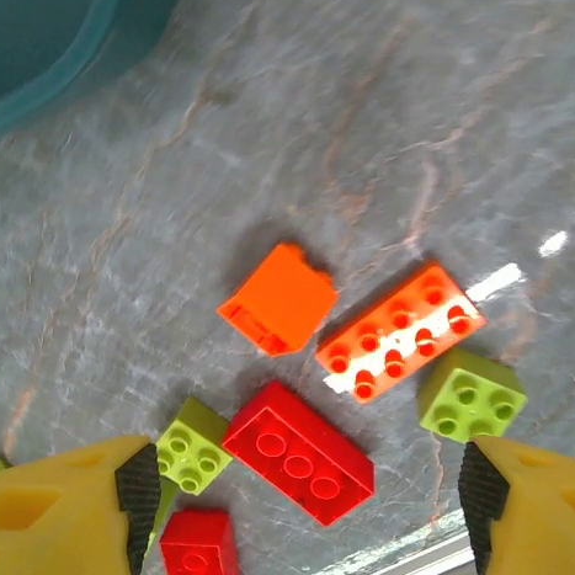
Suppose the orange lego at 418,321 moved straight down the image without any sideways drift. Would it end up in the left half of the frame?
no
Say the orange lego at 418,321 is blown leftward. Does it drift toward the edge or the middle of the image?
the middle
